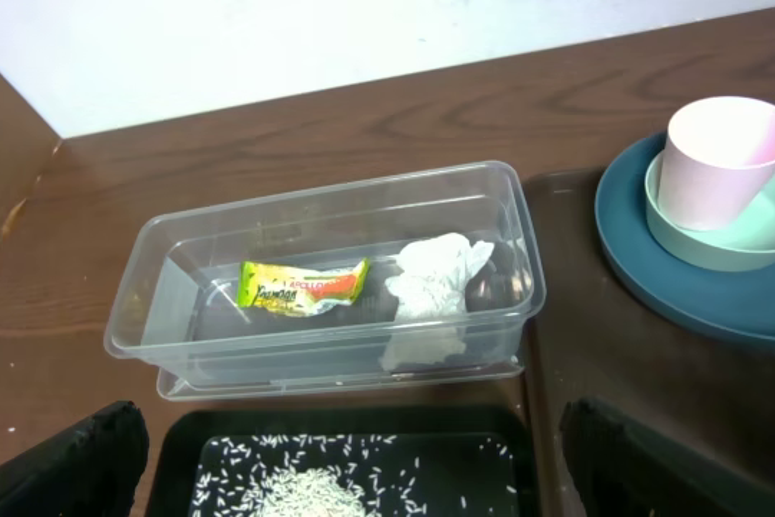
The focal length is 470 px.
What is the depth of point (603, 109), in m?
0.494
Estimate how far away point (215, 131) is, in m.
0.645
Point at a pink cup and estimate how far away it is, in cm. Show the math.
Pixel: (735, 134)
Endpoints: (672, 118), (759, 192)
Size in pixels = sqrt((759 - 672)**2 + (192 - 118)**2) = 114 px
True size ~ 7.7 cm
Distance = focal length * true size / size in pixels = 470 * 7.7 / 114 = 31.7 cm
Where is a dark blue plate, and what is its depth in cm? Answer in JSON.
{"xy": [744, 308], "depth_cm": 34.3}
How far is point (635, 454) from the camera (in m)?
0.072
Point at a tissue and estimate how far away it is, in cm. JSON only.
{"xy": [441, 260], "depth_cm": 39.4}
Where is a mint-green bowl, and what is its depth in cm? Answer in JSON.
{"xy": [767, 230], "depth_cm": 36.4}
